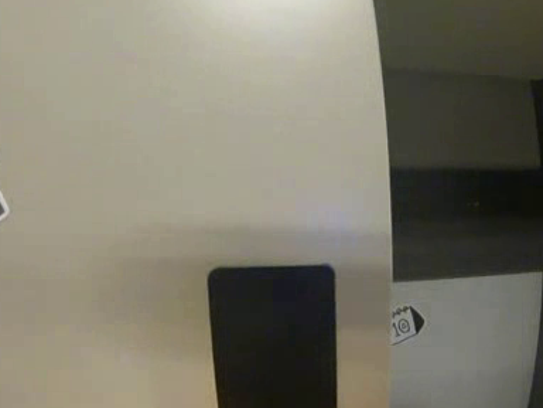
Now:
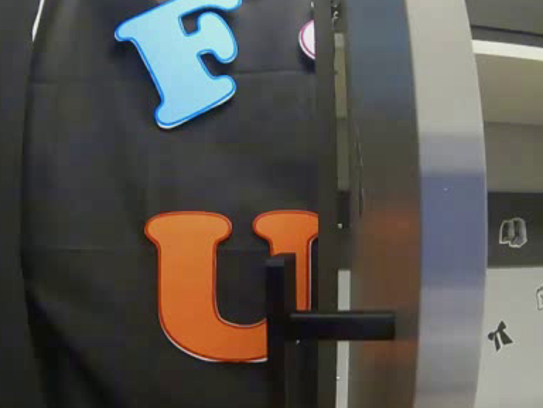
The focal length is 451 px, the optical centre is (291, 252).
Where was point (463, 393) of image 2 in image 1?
moved
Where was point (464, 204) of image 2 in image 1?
moved
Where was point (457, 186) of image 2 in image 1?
moved
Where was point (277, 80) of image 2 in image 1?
hidden
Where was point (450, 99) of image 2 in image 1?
moved
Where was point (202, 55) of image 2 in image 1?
hidden
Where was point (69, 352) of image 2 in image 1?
out of view
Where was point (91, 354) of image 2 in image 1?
out of view
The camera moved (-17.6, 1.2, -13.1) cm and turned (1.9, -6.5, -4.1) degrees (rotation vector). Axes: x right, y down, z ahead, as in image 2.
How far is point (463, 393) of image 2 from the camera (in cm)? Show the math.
Match in image 1: it moved, so can't triangulate
Estimated depth ≈ 11.1 cm
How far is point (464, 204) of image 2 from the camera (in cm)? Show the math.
Match in image 1: it moved, so can't triangulate
Estimated depth ≈ 10.8 cm
